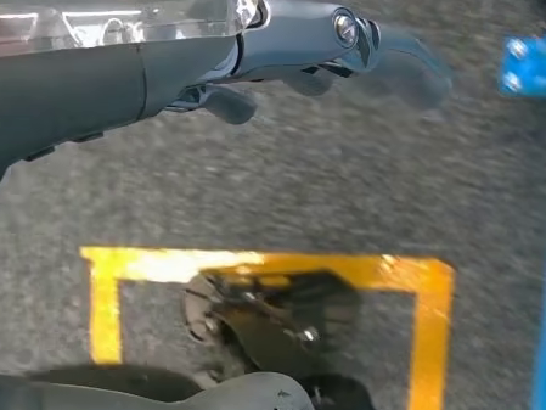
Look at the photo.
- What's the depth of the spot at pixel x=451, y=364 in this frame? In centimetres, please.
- 72.5 cm
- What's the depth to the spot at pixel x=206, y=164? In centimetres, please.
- 73.7 cm
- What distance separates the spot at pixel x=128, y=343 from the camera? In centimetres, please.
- 78.9 cm
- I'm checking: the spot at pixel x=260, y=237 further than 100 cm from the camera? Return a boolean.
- false
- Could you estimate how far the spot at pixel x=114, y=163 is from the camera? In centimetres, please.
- 75.6 cm
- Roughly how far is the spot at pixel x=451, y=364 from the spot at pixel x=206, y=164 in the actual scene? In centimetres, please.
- 44.5 cm
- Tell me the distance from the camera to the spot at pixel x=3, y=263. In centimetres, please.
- 80.0 cm
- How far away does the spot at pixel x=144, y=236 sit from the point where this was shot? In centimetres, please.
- 76.4 cm
